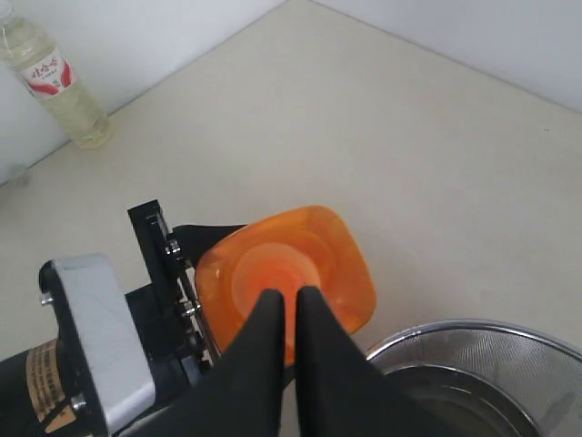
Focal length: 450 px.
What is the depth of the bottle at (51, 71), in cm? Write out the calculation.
Real span: about 6.2 cm
Endpoints: (30, 91), (64, 60)
Apparent span = sqrt((64 - 30)^2 + (91 - 60)^2) = 46 px
Distance from the camera = focal length * real span / apparent span = 450 * 6.2 / 46 = 60.7 cm
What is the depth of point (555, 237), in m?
0.40
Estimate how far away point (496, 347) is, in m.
0.30
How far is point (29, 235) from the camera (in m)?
0.58
